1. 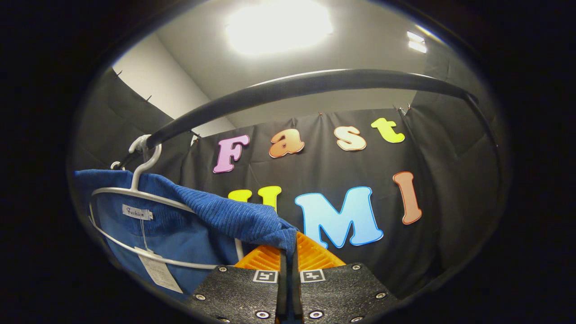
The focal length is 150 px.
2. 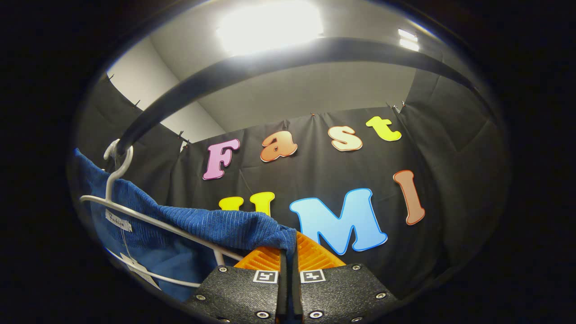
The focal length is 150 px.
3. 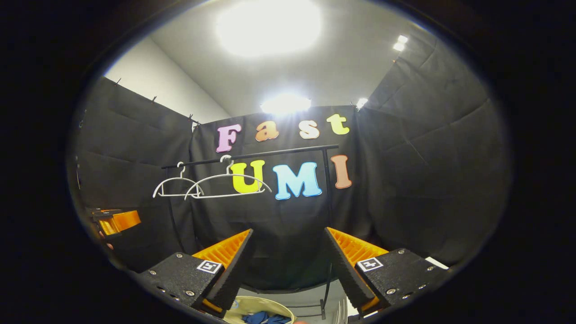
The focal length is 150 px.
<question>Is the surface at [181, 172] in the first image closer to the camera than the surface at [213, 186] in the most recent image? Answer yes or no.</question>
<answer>Yes.</answer>
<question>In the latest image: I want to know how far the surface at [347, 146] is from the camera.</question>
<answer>~45.6 inches.</answer>
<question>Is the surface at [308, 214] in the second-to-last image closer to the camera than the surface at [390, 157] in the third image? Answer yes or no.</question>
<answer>Yes.</answer>
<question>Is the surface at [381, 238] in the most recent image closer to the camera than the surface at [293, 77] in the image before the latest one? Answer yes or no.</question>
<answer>Yes.</answer>
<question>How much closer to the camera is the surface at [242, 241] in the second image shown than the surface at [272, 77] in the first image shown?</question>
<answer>61.4 inches.</answer>
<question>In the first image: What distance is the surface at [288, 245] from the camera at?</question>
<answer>~4.1 inches.</answer>
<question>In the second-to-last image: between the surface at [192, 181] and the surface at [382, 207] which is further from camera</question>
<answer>The surface at [192, 181].</answer>
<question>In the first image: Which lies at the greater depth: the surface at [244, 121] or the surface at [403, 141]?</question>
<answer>The surface at [244, 121].</answer>
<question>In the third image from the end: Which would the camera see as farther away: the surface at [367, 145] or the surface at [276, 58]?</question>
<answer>The surface at [276, 58].</answer>
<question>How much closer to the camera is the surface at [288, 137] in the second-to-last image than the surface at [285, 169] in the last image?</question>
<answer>10.8 inches.</answer>
